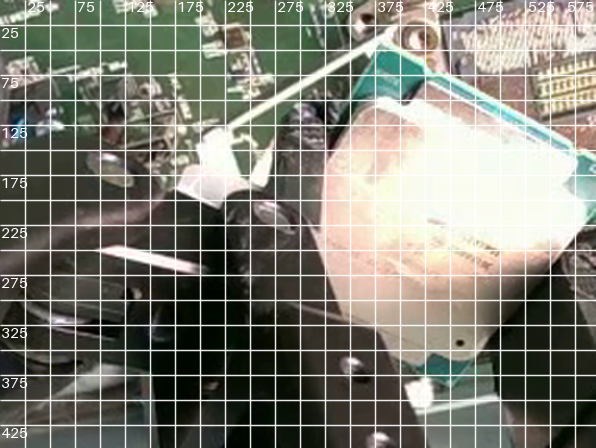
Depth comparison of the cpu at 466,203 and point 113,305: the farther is the cpu at 466,203.
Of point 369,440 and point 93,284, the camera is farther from point 93,284.
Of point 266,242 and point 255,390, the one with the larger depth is point 266,242.
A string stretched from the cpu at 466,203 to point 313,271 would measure 4 cm.
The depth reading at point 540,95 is 22 cm.
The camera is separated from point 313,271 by 11 cm.
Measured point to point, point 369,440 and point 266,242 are 4 cm apart.
